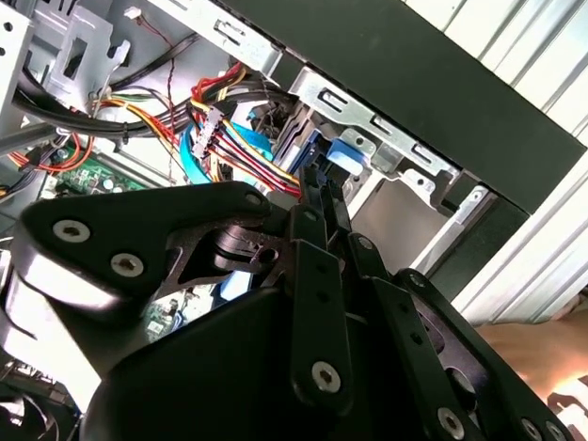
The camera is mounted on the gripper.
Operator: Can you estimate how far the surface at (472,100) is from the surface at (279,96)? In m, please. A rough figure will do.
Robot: 0.14 m
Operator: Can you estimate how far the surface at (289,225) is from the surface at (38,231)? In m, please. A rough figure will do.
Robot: 0.07 m
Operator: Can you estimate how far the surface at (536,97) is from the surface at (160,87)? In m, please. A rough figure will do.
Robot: 0.33 m
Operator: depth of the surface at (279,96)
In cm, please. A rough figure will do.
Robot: 25 cm
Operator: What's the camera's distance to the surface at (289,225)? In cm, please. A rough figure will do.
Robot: 11 cm
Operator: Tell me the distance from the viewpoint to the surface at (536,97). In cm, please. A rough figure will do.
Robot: 33 cm
